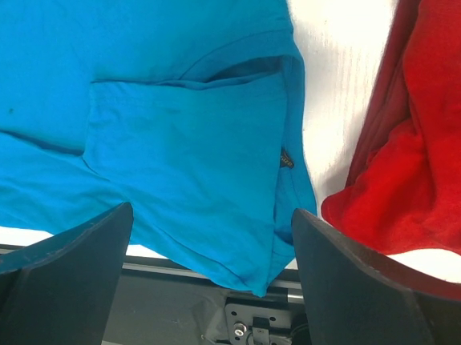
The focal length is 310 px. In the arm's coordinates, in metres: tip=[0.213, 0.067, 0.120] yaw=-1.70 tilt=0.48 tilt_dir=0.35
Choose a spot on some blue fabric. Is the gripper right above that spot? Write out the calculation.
Blue fabric: at (100, 94)
Where the gripper would land: (236, 140)
Error right in the picture ~ -0.111 m
Error up in the picture ~ 0.031 m
Picture right, in the arm's axes = (cos(yaw), sin(yaw)) = (cos(-1.70), sin(-1.70)) = (-0.129, -0.992)
Picture up, in the arm's axes = (-sin(yaw), cos(yaw)) = (0.992, -0.129)
Move = error right * picture right + error up * picture up = -0.111 * (-0.129, -0.992) + 0.031 * (0.992, -0.129) = (0.045, 0.106) m
Target = tip + move = (0.213, 0.067) + (0.045, 0.106) = (0.258, 0.173) m
Distance to move = sqrt(0.045**2 + 0.106**2) = 0.115 m
Lined up (within 0.02 m)? 0.115 >= 0.02, so no
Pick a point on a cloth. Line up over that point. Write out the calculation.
Cloth: at (401, 206)
Where the gripper would land: (236, 140)
Error right in the picture ~ 0.112 m
Error up in the picture ~ -0.022 m
Picture right, in the arm's axes = (cos(yaw), sin(yaw)) = (cos(-1.70), sin(-1.70)) = (-0.129, -0.992)
Picture up, in the arm's axes = (-sin(yaw), cos(yaw)) = (0.992, -0.129)
Move = error right * picture right + error up * picture up = 0.112 * (-0.129, -0.992) + (-0.022) * (0.992, -0.129) = (-0.036, -0.108) m
Target = tip + move = (0.213, 0.067) + (-0.036, -0.108) = (0.177, -0.041) m
Distance to move = sqrt((-0.036)**2 + (-0.108)**2) = 0.114 m
Lined up before moving (within 0.02 m)? 0.114 >= 0.02, so no
